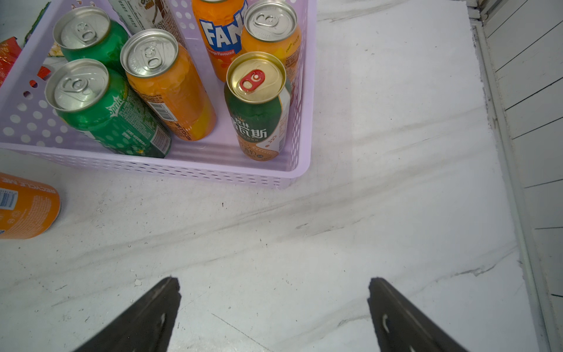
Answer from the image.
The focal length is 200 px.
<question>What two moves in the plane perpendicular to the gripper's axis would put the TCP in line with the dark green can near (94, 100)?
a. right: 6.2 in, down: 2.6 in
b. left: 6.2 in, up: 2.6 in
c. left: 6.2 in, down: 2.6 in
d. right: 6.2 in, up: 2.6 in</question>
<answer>b.</answer>
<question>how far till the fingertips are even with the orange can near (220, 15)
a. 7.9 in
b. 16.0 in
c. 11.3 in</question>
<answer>a.</answer>
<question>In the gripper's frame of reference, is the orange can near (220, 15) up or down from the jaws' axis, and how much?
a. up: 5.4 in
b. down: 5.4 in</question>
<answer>a.</answer>
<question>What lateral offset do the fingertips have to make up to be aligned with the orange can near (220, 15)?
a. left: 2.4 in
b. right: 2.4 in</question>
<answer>a.</answer>
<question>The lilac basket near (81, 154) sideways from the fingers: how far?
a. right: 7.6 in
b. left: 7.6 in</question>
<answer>b.</answer>
